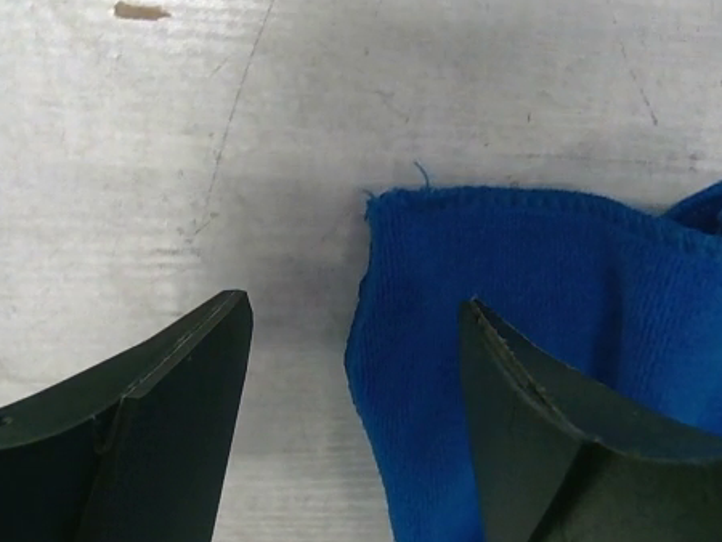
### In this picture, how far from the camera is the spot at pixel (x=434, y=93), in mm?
157

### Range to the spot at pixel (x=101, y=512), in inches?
2.9

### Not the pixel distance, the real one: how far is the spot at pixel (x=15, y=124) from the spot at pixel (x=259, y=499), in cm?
12.6

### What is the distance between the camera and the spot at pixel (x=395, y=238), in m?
0.161

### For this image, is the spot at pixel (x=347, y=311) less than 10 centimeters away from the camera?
Nope

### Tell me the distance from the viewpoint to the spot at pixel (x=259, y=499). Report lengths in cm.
19.6

